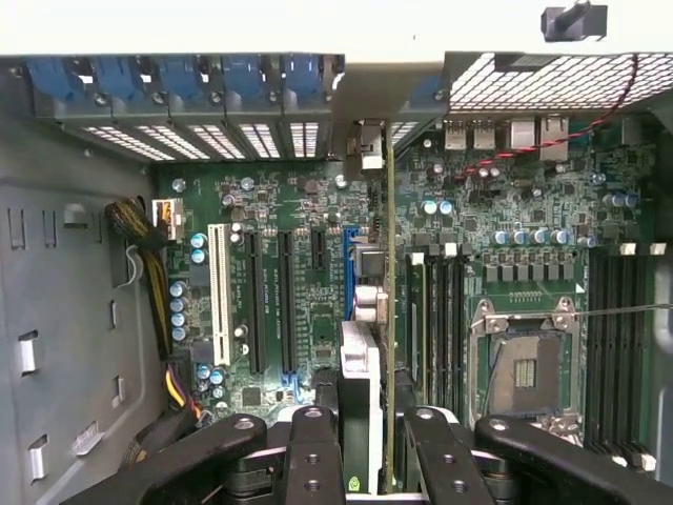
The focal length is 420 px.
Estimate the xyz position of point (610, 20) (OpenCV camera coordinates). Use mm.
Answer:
(77, -66, 114)

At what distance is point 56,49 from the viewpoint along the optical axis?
0.106m

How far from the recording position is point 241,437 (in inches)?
3.70

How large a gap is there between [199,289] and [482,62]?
0.651 ft

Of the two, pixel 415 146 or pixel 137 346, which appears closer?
pixel 137 346

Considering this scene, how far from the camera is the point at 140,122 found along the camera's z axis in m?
0.155

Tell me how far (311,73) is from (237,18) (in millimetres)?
36

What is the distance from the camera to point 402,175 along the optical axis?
0.263 metres

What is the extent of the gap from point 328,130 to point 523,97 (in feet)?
0.339

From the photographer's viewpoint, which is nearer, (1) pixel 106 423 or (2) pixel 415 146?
(1) pixel 106 423

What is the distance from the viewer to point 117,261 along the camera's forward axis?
206mm

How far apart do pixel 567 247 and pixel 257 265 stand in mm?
204

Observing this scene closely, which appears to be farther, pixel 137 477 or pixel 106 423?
pixel 106 423

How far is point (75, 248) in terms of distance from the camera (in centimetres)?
17.1

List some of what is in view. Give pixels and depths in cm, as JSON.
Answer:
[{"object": "CPU socket", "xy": [521, 368], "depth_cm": 27.6}, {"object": "gpu", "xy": [360, 368], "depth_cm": 12.4}]

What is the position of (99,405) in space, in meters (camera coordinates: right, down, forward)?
(-0.108, 0.068, 0.187)

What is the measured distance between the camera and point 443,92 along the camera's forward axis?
0.495ft

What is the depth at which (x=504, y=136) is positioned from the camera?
24.6cm
